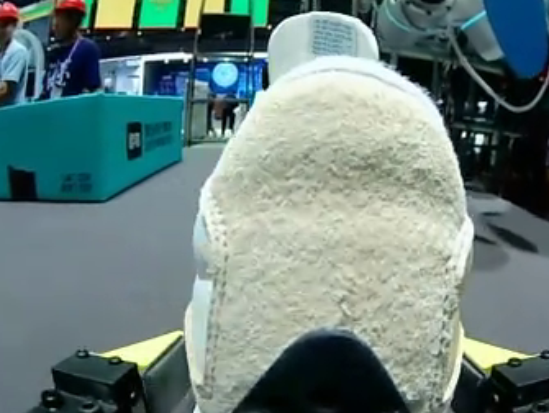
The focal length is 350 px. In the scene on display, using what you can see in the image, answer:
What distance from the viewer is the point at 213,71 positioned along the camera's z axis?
4389 mm

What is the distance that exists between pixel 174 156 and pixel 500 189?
282.0cm

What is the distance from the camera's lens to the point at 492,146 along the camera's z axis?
2.47 meters

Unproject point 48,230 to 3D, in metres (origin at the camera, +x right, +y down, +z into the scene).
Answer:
(-0.246, 0.023, 0.316)

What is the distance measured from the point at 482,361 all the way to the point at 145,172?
21.65 inches

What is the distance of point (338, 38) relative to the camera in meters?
0.17

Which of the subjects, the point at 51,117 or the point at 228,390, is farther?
the point at 51,117

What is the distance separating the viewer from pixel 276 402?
4.8 centimetres

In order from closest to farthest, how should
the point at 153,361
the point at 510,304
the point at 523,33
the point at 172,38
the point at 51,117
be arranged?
the point at 153,361 < the point at 510,304 < the point at 523,33 < the point at 51,117 < the point at 172,38

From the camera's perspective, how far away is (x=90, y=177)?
0.41m

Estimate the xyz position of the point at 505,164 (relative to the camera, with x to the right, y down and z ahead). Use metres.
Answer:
(1.948, -0.373, 2.469)

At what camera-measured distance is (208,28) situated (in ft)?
7.37

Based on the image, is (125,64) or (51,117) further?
(125,64)

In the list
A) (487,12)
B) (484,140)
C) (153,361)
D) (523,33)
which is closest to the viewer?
(153,361)

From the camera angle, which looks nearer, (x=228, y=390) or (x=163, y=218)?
(x=228, y=390)

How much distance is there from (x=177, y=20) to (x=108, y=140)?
5249mm

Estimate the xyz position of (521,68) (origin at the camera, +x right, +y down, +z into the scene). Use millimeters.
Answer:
(250, -149, 272)

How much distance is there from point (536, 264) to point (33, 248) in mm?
471

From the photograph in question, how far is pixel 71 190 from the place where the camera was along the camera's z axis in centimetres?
41.1

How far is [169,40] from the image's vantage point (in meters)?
4.79

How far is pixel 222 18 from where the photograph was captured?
2203 millimetres

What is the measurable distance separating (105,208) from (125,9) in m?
5.47

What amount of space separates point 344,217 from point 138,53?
575.8 cm
